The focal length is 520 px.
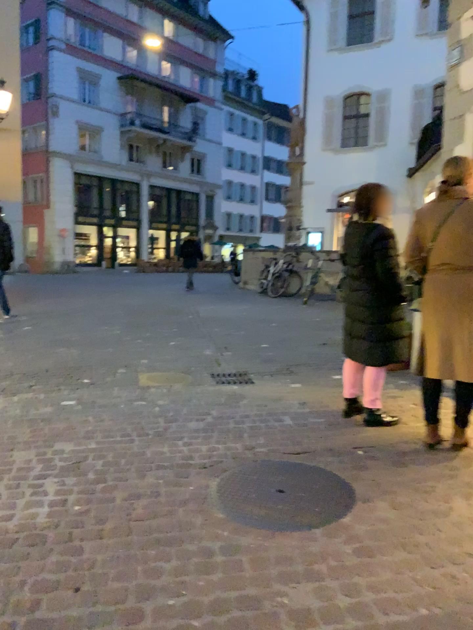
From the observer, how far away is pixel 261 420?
12.0 ft

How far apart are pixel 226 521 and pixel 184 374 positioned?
100 inches

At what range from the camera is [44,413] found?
148 inches

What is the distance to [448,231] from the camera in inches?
116

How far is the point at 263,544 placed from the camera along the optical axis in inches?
85.7

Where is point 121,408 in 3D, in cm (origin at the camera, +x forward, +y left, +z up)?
(389, 85, -75)

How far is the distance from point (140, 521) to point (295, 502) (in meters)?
0.74

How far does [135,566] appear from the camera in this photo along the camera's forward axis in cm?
202

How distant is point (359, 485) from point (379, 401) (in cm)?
128

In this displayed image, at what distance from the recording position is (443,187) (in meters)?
3.06

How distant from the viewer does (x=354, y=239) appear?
346 centimetres

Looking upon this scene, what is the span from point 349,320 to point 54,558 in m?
2.28

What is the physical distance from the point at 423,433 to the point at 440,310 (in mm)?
875

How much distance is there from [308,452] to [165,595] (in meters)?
1.43

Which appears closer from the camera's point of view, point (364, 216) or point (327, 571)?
point (327, 571)

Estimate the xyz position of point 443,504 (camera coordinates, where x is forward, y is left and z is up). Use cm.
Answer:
(245, -97, -92)

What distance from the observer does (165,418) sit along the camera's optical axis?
3693 millimetres

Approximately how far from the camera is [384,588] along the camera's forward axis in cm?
187

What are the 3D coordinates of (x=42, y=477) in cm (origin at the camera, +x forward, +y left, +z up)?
(277, 102, -89)
